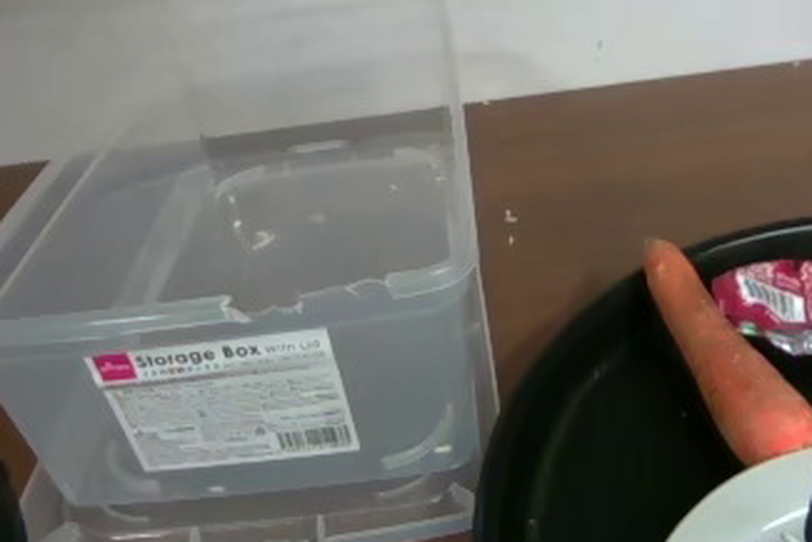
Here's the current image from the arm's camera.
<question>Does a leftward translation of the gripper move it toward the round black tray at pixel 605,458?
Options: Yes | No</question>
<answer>No</answer>
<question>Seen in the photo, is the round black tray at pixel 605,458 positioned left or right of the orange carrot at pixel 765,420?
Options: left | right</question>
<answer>left</answer>
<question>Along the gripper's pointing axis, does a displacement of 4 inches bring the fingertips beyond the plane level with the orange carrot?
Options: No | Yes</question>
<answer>No</answer>
